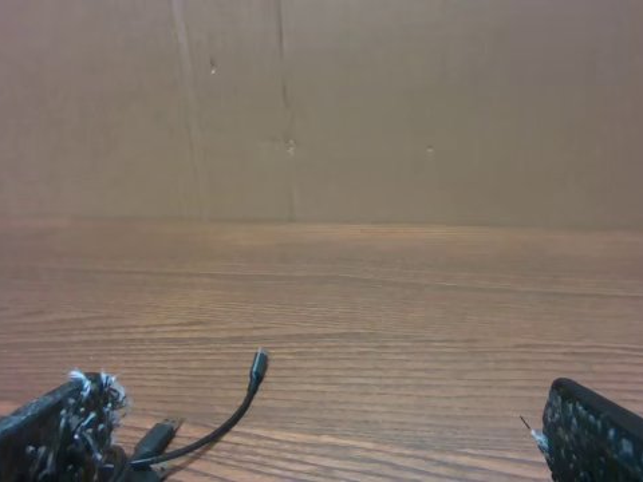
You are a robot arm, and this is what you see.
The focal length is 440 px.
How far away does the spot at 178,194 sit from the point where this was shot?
67.6 centimetres
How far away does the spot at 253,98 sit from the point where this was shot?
59.4 centimetres
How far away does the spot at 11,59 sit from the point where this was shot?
63.9 centimetres
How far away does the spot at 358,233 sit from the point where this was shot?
60.5 centimetres
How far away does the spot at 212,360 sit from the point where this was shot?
38.6 centimetres
